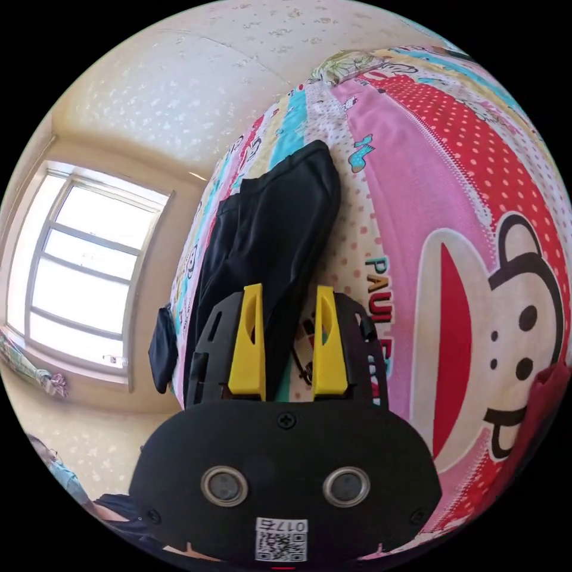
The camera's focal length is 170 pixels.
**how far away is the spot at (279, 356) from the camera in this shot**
around 18.4 centimeters

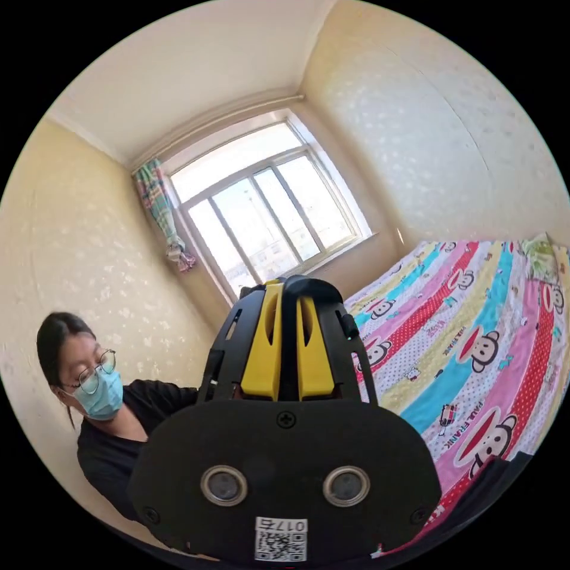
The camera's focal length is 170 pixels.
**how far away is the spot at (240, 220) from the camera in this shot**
around 177.7 centimeters

